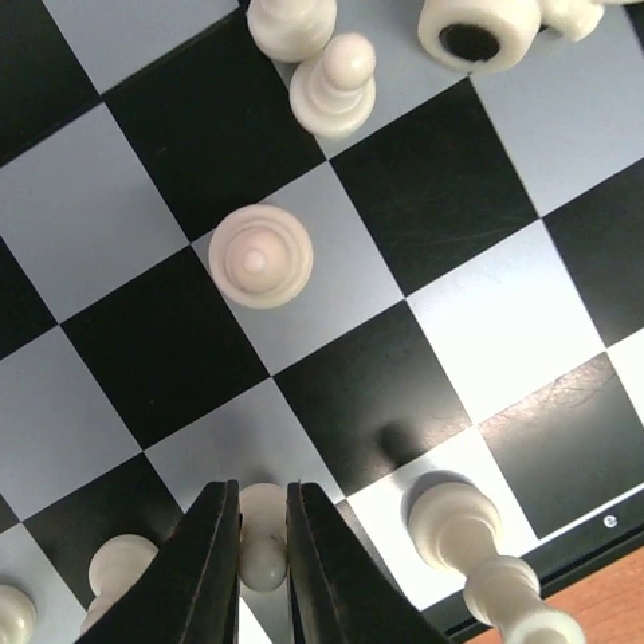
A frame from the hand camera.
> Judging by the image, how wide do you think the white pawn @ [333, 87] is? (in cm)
1.6
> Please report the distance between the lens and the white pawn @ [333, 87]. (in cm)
8.7
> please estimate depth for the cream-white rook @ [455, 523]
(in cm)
10.2
